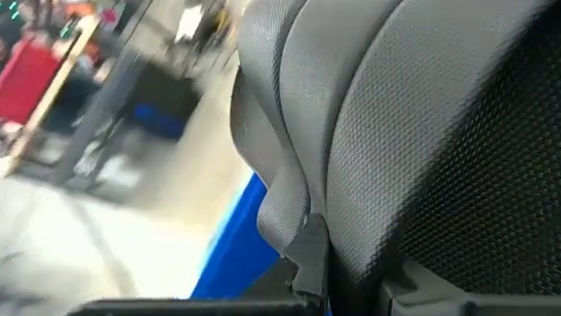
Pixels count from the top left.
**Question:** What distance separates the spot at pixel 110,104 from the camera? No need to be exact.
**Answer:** approx. 2.5 m

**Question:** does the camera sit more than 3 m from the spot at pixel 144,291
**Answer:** no

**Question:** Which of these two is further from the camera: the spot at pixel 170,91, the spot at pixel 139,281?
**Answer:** the spot at pixel 170,91

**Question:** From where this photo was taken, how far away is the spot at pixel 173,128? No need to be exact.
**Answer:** approx. 2.8 m

